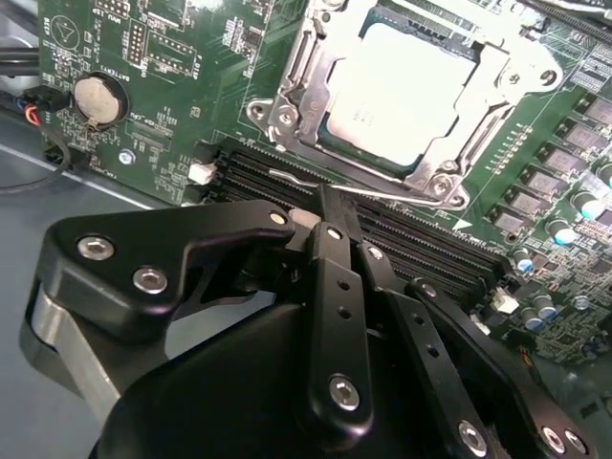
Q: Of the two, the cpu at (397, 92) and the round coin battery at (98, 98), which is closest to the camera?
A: Looks like the cpu.
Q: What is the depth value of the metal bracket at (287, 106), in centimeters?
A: Around 15.1 centimeters.
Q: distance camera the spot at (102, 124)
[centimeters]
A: The spot at (102, 124) sits about 16.9 centimeters away.
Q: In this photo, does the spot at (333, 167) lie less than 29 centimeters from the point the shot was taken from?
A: yes
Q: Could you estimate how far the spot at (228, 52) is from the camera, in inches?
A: I'd say 5.9 inches.
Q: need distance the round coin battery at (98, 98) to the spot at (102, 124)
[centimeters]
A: They're about 1.2 centimeters apart.
